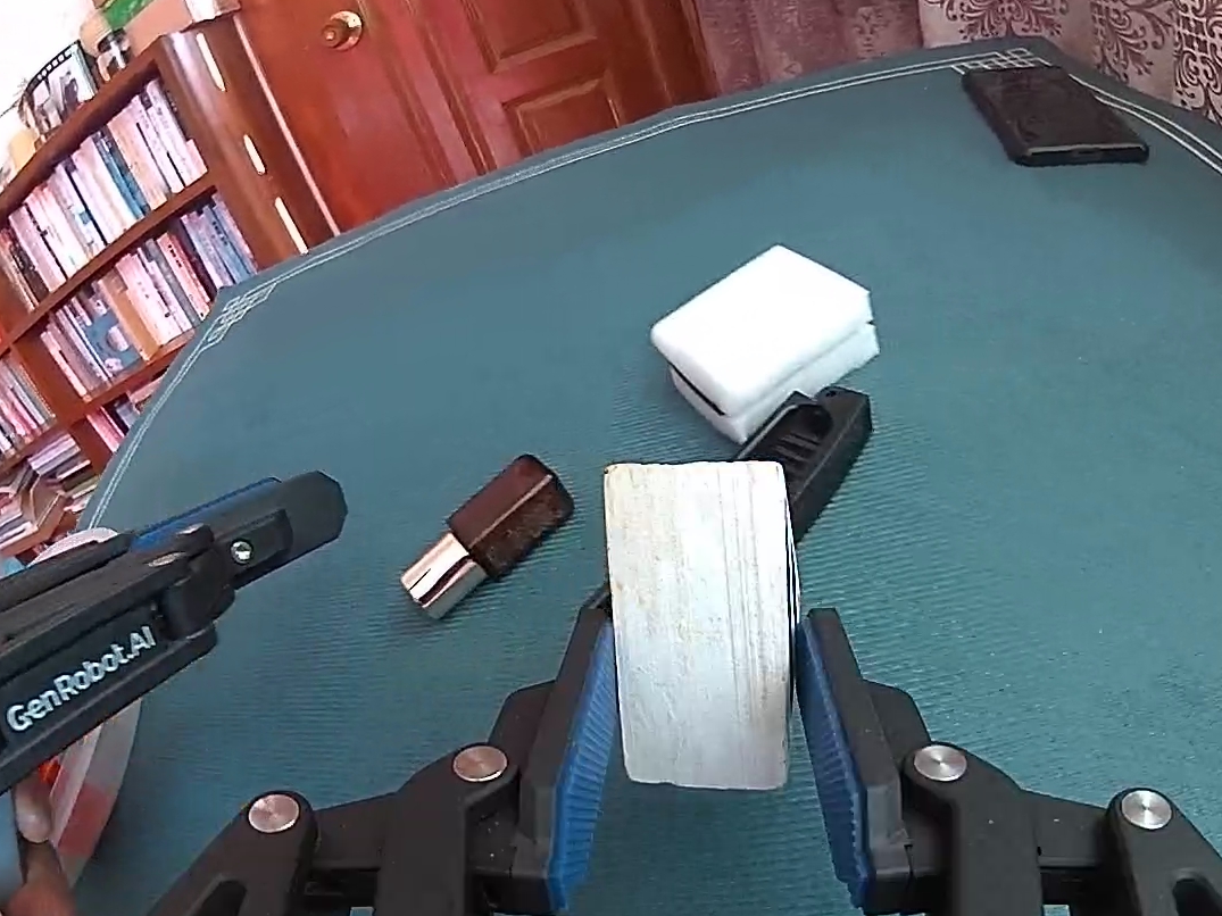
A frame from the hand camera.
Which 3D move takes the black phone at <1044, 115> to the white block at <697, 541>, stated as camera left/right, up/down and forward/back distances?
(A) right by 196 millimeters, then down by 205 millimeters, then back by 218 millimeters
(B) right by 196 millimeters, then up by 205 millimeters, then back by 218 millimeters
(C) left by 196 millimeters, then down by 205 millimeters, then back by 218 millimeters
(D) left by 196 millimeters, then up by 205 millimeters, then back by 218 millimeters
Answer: C
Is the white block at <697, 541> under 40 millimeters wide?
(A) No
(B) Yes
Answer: B
